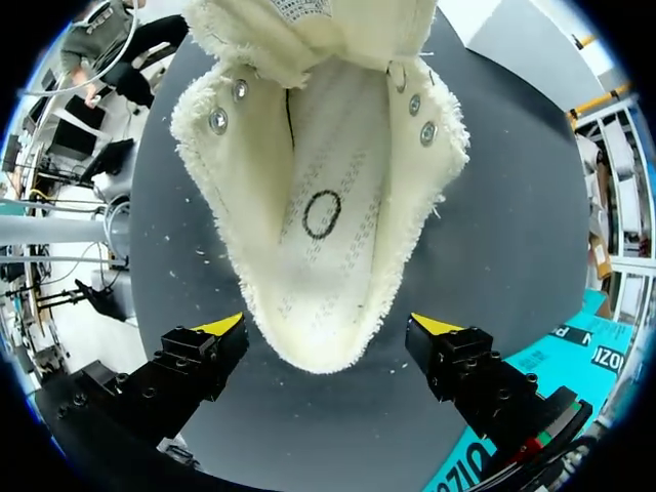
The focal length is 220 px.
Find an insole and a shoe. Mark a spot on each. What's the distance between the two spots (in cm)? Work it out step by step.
Insole: at (340, 113), depth ≈ 14.0 cm
Shoe: at (322, 138), depth ≈ 13.9 cm
Gap in the image plane ≈ 2.7 cm
Depth gap = 14.0 - 13.9 = 0.1 cm
Distance = √(gap in the image plane² + depth gap²) = √(2.7² + 0.1²) = 2.7 cm
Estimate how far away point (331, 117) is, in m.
0.139
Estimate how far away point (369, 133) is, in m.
0.140
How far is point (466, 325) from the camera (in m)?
0.157
